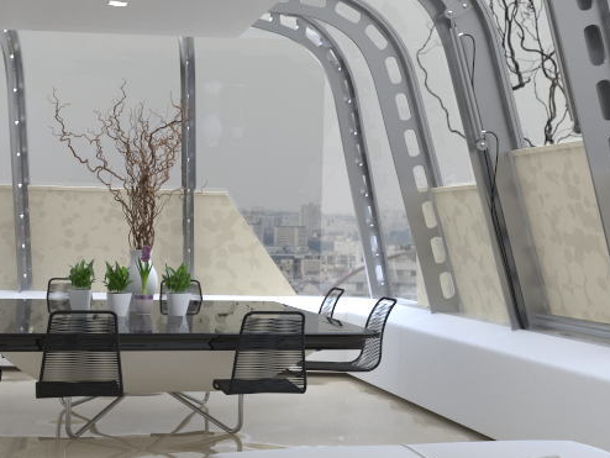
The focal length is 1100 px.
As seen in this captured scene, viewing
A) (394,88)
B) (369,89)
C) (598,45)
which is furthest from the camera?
(369,89)

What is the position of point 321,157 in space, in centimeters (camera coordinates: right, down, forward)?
(16, -68, 1042)

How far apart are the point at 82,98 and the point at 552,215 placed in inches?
201

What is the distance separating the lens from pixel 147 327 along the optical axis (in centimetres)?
649

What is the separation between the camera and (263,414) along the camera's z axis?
8.08 m

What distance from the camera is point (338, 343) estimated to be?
6488 millimetres

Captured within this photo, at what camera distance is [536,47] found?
21.7 ft

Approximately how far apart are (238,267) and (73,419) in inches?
127

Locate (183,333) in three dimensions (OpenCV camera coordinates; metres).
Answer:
(-0.68, 0.59, 6.20)

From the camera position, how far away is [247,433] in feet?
23.9

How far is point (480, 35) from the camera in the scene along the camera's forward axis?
714 centimetres

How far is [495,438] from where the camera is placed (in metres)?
6.89

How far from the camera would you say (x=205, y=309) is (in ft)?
26.8

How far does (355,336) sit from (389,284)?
426cm

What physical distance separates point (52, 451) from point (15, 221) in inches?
162

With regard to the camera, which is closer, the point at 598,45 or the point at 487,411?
the point at 598,45

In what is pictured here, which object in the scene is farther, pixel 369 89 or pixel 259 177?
pixel 259 177

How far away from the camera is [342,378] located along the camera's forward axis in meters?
10.2

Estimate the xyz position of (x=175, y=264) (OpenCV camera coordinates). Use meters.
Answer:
(-1.24, 0.35, 10.66)

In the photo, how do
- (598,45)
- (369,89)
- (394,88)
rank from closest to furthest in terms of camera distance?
(598,45) < (394,88) < (369,89)

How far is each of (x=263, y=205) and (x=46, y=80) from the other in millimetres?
2290

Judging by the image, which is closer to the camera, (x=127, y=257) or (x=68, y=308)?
(x=68, y=308)

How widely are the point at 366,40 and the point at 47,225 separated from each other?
3.77m
